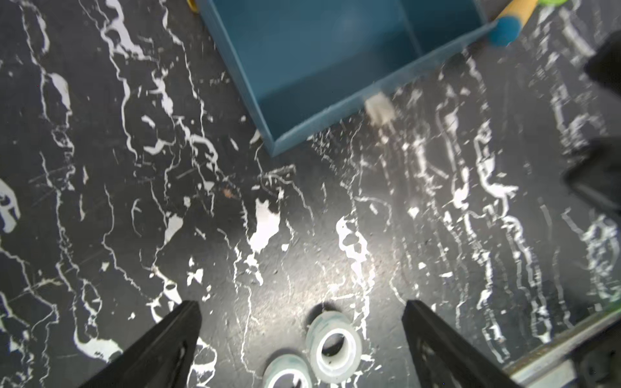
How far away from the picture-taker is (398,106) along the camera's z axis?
0.216 m

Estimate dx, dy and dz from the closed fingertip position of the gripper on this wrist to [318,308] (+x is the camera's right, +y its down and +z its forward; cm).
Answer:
(1.3, 5.2, 10.3)

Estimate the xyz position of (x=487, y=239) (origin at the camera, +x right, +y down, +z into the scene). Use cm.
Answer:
(19.7, 5.0, 23.2)

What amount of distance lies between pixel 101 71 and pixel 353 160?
218 millimetres

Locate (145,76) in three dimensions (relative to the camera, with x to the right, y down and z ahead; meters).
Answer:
(-0.128, -0.086, 0.176)

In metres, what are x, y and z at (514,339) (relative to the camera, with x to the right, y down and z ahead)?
(0.230, 0.153, 0.236)

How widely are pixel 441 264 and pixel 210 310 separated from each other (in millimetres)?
223

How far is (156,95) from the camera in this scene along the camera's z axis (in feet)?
0.582

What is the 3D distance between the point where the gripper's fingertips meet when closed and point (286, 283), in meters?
0.103

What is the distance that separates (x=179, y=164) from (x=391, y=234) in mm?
200

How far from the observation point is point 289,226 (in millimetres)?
194

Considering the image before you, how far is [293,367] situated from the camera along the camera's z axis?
18.6cm

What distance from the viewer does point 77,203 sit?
0.166 m

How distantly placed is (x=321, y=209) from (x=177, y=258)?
12.7 cm

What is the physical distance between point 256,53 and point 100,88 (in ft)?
0.412

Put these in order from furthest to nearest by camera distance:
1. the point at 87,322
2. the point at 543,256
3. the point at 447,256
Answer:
the point at 543,256 > the point at 447,256 > the point at 87,322

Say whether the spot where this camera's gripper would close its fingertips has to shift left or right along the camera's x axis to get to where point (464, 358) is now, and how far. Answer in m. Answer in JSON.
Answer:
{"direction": "right", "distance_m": 0.049}

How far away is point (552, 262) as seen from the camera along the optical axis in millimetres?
248

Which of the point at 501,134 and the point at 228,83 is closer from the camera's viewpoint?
the point at 228,83

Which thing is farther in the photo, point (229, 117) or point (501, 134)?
point (501, 134)

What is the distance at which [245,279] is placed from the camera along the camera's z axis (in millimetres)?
187

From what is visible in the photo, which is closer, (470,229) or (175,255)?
(175,255)

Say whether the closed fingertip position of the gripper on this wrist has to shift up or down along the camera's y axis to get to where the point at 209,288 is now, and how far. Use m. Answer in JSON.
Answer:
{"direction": "down", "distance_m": 0.027}

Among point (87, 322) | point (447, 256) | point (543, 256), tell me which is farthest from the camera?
point (543, 256)

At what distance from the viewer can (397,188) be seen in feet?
0.701

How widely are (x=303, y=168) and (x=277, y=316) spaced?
0.125m

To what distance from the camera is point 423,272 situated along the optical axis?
0.217m
